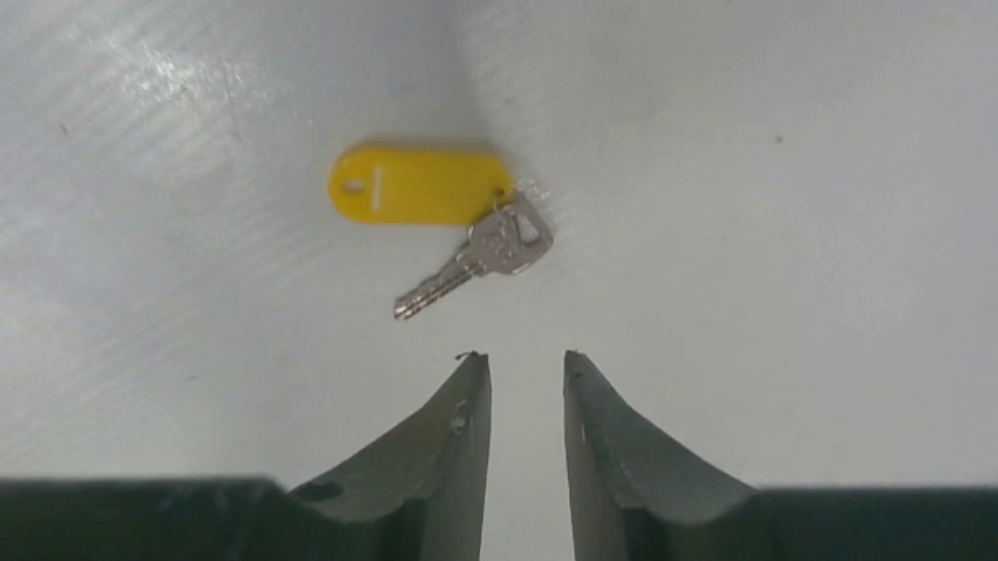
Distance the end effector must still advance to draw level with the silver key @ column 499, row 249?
Approx. 49 millimetres
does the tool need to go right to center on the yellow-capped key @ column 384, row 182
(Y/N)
N
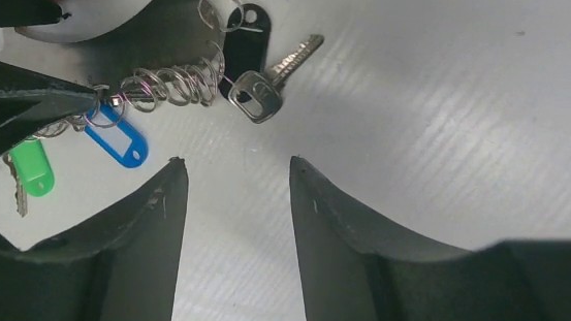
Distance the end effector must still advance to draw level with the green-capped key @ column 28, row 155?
Approx. 58 millimetres
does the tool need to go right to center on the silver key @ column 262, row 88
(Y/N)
Y
